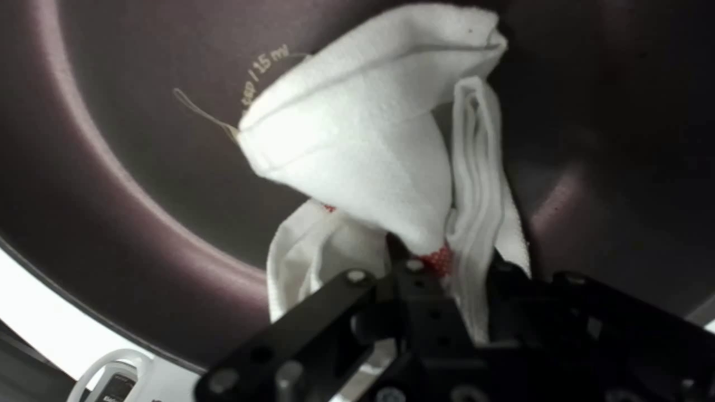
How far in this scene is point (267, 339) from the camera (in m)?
0.097

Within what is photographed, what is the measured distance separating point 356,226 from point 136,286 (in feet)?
0.517

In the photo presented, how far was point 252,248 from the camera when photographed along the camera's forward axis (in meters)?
0.245

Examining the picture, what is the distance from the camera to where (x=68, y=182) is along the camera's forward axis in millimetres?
220

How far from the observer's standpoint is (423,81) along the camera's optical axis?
13.9cm

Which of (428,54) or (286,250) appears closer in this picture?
(428,54)

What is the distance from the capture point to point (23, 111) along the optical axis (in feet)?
0.657

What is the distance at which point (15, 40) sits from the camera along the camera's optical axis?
18.4 cm

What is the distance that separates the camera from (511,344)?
0.097m

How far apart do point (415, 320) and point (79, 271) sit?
21.3cm

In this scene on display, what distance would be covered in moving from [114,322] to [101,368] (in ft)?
0.578

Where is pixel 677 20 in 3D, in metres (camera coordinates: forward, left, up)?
(0.131, -0.101, 0.058)

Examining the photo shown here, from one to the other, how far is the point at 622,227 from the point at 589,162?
36 millimetres

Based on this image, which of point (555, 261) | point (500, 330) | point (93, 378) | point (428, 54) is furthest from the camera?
point (93, 378)

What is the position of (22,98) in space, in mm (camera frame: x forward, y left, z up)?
(197, 163, 50)

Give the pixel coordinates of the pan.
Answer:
(162, 151)

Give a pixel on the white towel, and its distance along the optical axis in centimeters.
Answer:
(362,134), 14.0 centimeters

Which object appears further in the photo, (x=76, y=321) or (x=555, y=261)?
(x=76, y=321)

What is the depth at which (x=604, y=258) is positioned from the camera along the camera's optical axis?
7.26 inches
